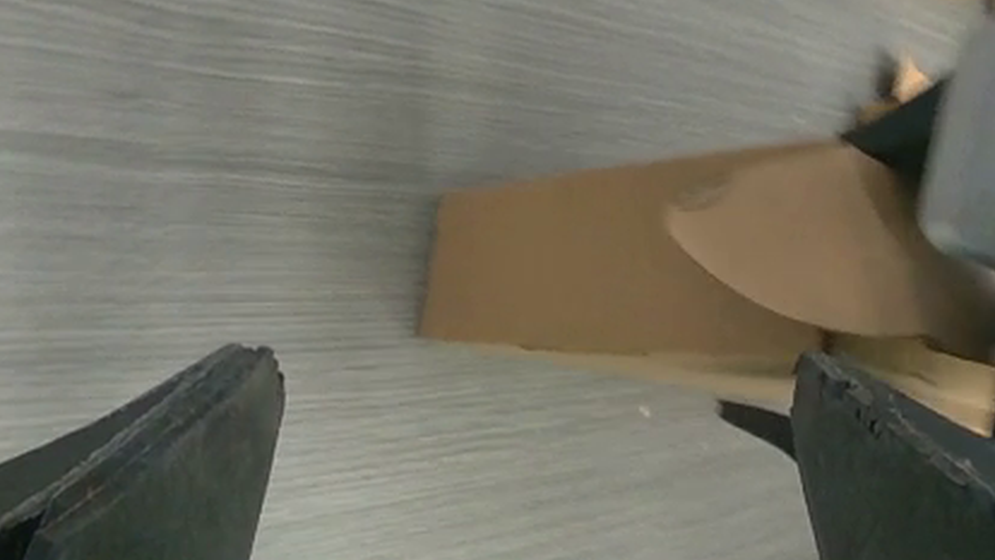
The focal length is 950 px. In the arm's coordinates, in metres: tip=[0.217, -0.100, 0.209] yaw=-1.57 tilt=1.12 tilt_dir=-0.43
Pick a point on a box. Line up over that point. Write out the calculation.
Box: at (722, 263)
Spot straight below the gripper: (125, 347)
Offset right in the picture ~ 0.088 m
Offset up in the picture ~ 0.021 m
Picture right, in the arm's axes = (cos(yaw), sin(yaw)) = (cos(-1.57), sin(-1.57)) = (0.001, -1.000)
Picture up, in the arm's axes = (-sin(yaw), cos(yaw)) = (1.000, 0.001)
Move = offset right * picture right + offset up * picture up = 0.088 * (0.001, -1.000) + 0.021 * (1.000, 0.001) = (0.021, -0.088) m
Goal = tip + move = (0.217, -0.100) + (0.021, -0.088) = (0.238, -0.188) m
Distance to move = sqrt(0.021**2 + (-0.088)**2) = 0.090 m
Lined up already (within 0.02 m)? 0.090 >= 0.02, so no
